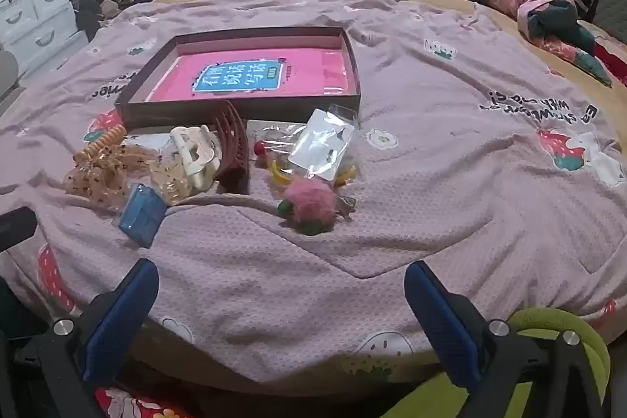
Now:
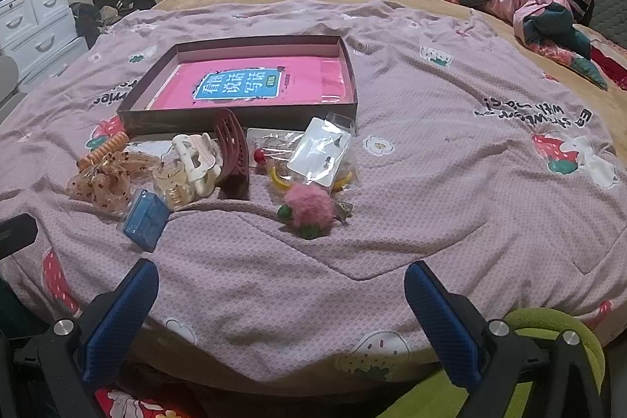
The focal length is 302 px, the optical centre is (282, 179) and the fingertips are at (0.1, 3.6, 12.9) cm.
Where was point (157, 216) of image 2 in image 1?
[154, 211]
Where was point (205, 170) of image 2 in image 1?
[204, 164]
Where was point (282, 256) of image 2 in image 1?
[282, 253]
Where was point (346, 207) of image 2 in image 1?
[350, 202]
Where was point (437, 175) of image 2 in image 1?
[443, 170]
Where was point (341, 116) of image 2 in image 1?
[343, 108]
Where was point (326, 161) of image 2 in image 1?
[328, 154]
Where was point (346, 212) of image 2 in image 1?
[349, 207]
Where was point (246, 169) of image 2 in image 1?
[246, 163]
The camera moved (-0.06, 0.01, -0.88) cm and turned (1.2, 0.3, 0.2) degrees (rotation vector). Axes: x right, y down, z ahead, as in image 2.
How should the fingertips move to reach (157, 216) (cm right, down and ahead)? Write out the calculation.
Same point in image 1: (154, 211)
Lens distortion: small
Corrected for the turn = (154, 211) rotated by (-1.2, -0.3, -0.2) degrees = (152, 218)
Shift in x = 152 - 157 = -5 px, too small to triangulate
Estimated depth ≈ 24.5 cm
Right of the camera ≈ -10.8 cm
Down from the camera ≈ 3.2 cm
Offset = (right, down, depth) - fingertips = (-10.8, 3.2, 24.5) - (0.1, 3.6, 12.9) = (-10.9, -0.4, 11.6) cm
Between the fingers? no
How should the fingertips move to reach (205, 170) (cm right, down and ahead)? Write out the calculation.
Same point in image 1: (204, 164)
Lens distortion: small
Corrected for the turn = (204, 164) rotated by (-1.2, -0.3, -0.2) degrees = (202, 171)
Shift in x = 202 - 205 = -3 px, too small to triangulate
Estimated depth ≈ 27.3 cm
Right of the camera = (x - centre x) × depth / focal length = (205 - 282) × 27.3 / 302 = -7.0 cm
Down from the camera = (y - centre y) × depth / focal length = (170 - 179) × 27.3 / 302 = -0.8 cm
Offset = (right, down, depth) - fingertips = (-7.0, -0.8, 27.3) - (0.1, 3.6, 12.9) = (-7.1, -4.4, 14.4) cm
Between the fingers? no
